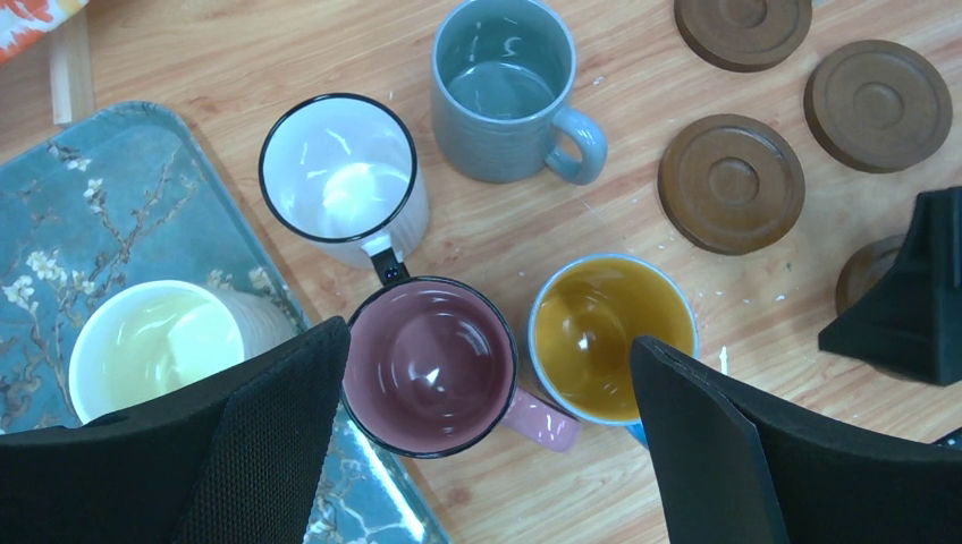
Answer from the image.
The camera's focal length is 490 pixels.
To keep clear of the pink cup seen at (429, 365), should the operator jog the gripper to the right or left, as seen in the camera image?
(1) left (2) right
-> (2) right
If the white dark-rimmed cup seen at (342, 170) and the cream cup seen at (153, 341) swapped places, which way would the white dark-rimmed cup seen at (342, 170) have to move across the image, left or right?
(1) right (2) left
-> (2) left
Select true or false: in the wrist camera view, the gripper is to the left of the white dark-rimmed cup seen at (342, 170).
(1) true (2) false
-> (2) false
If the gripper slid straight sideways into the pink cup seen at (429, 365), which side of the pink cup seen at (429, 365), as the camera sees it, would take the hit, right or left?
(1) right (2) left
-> (1) right
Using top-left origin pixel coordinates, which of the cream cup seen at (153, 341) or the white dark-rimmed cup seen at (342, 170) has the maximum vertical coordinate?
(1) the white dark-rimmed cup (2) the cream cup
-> (2) the cream cup
